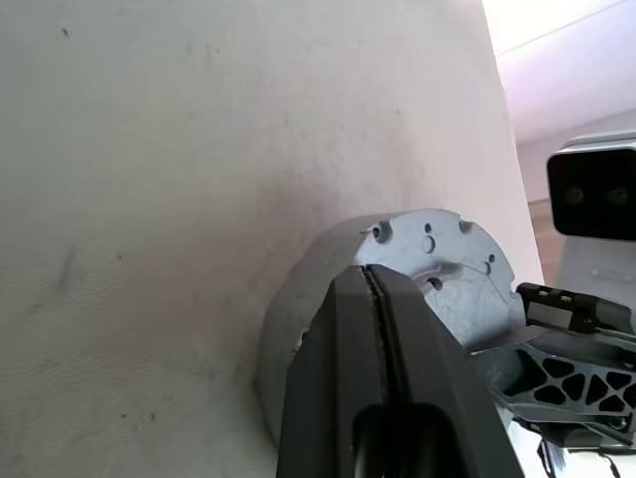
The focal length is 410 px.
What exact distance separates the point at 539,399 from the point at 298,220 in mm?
96

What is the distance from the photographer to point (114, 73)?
105 millimetres

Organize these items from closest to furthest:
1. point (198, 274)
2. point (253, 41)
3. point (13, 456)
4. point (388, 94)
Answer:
1. point (13, 456)
2. point (198, 274)
3. point (253, 41)
4. point (388, 94)

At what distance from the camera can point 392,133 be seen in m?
0.239

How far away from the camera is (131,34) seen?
0.364ft

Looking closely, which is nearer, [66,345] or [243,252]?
[66,345]

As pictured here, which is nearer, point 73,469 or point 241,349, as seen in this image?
point 73,469

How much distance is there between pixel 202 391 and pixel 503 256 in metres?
0.107

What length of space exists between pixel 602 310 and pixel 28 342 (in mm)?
177

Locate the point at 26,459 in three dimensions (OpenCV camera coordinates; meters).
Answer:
(-0.055, 0.041, 0.075)

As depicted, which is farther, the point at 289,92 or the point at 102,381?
the point at 289,92

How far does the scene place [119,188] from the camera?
10.0cm

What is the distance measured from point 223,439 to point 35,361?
52 mm

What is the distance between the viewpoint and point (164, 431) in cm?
9.7

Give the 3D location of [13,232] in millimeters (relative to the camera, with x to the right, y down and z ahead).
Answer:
(-61, -1, 81)

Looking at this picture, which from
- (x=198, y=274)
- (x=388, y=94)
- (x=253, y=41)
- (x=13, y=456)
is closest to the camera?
(x=13, y=456)

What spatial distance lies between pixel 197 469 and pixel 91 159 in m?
0.080

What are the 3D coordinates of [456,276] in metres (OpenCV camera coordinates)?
(0.043, 0.012, 0.128)

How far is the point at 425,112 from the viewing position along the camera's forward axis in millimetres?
289

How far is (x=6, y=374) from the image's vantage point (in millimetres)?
75

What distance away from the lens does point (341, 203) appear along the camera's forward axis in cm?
18.0

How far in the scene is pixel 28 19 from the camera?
3.57 inches

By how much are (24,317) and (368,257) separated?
82 mm
